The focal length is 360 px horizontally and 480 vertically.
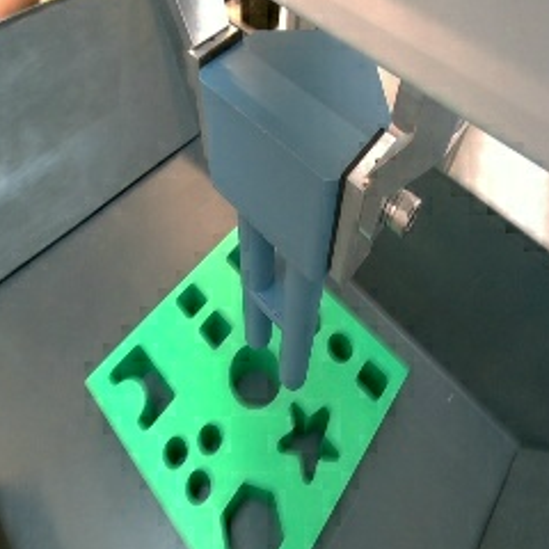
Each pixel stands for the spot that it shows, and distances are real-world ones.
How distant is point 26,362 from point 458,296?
1.583 ft

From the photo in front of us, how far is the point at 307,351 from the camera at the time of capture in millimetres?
196

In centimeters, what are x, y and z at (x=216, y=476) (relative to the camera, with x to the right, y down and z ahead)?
(-5.2, 13.5, 31.5)

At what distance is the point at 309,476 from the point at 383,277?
0.637ft

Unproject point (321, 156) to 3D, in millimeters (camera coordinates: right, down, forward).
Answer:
(14, -27, 111)

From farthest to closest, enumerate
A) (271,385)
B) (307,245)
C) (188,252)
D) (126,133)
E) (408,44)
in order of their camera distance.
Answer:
(126,133) > (188,252) > (271,385) > (307,245) > (408,44)

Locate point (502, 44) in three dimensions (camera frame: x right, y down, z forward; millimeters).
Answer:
(39, -29, 62)

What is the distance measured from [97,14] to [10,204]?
0.751ft

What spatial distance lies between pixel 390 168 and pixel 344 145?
0.01 meters

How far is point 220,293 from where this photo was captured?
0.40 m

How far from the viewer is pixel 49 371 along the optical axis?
397 mm

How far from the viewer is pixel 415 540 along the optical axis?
1.145 feet

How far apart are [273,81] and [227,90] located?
17 mm

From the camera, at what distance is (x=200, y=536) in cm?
29.3

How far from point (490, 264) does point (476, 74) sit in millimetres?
318

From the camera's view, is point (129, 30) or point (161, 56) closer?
point (129, 30)

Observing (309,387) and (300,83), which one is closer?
(300,83)

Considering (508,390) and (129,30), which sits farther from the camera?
(129,30)

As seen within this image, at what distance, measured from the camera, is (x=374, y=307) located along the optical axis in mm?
464

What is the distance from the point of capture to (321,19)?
0.08 m

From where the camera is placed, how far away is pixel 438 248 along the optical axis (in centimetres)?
36.8

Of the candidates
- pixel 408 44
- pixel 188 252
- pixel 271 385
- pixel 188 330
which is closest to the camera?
pixel 408 44

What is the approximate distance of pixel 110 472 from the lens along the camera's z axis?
0.36 metres
